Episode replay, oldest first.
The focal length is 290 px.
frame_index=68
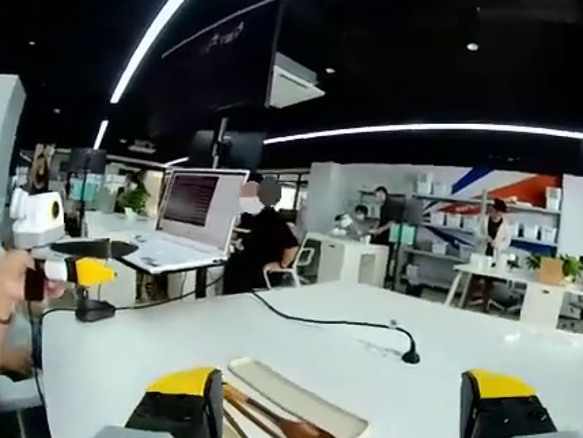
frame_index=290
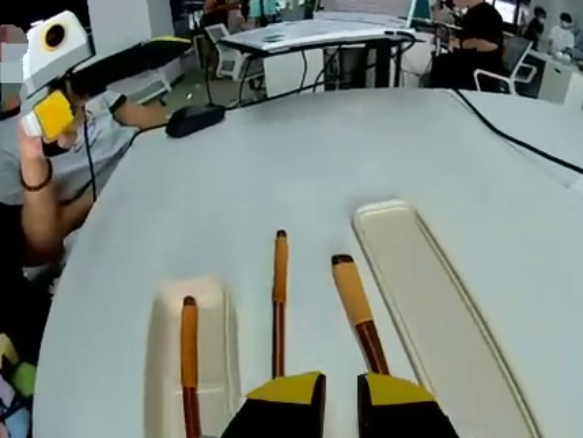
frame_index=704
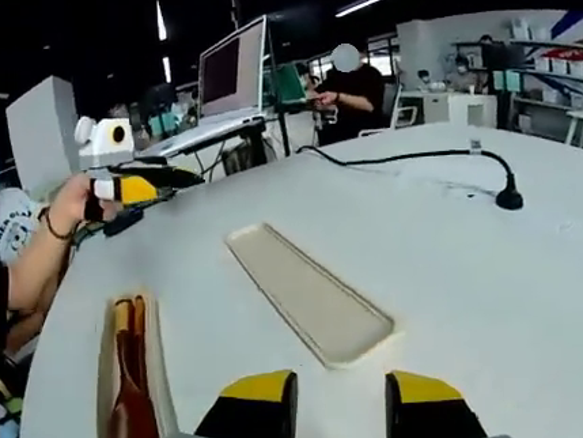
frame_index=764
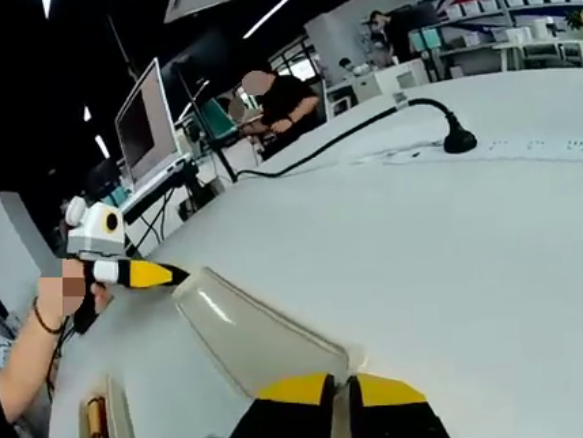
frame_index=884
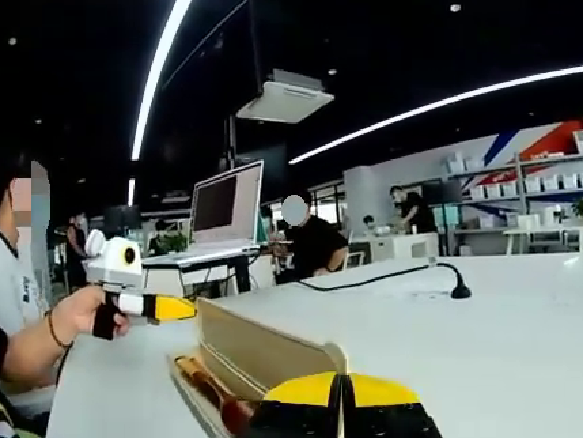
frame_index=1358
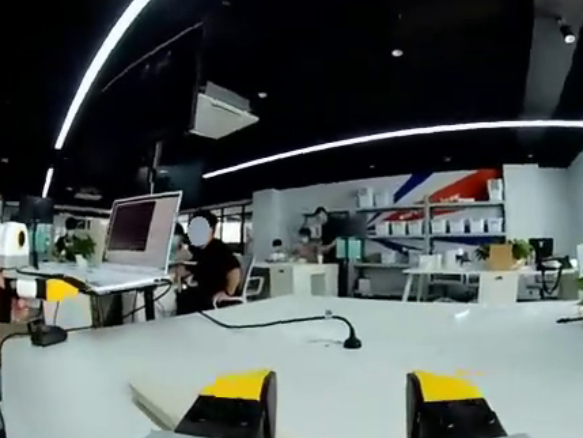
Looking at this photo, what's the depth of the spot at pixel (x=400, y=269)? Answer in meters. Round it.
4.87 m
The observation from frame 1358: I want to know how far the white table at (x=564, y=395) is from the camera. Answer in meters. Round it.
0.18 m
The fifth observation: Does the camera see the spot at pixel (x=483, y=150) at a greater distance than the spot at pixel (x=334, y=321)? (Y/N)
Y
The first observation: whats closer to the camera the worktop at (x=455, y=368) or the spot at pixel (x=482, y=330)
the worktop at (x=455, y=368)
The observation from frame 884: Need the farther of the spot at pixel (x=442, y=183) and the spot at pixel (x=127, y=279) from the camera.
the spot at pixel (x=442, y=183)
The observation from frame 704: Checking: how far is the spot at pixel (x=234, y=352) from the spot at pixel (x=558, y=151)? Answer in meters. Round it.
0.79 m
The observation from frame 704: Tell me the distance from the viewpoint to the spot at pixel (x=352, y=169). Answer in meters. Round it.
0.51 m
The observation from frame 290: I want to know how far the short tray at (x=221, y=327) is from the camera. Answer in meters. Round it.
0.17 m
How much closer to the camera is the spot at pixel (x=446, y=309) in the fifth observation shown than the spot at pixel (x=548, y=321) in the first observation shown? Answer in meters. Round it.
1.32 m
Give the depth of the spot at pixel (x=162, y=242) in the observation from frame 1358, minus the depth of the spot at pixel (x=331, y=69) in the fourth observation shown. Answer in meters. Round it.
-4.23 m
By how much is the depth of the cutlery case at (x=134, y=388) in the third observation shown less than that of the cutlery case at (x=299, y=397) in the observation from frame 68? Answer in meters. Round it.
0.21 m
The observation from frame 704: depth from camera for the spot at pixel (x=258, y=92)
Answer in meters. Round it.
0.59 m
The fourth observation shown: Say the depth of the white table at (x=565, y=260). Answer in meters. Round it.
0.09 m
